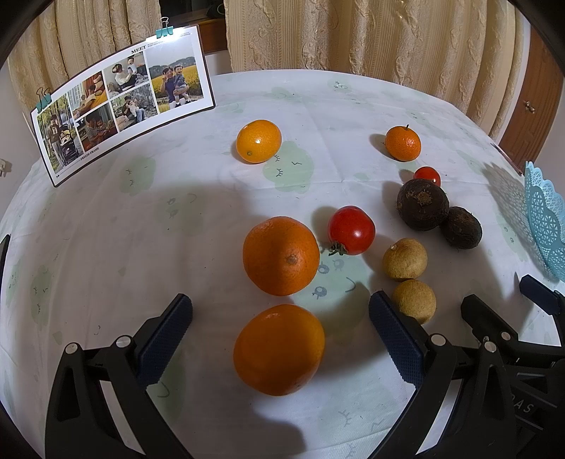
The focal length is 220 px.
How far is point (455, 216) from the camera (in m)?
0.120
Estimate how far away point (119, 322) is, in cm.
10.0
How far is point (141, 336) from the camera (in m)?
0.067
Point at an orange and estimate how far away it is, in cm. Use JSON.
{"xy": [279, 349], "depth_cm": 7.0}
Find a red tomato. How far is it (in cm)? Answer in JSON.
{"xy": [350, 227], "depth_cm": 11.5}
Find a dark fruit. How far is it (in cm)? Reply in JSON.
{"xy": [422, 204], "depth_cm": 12.6}
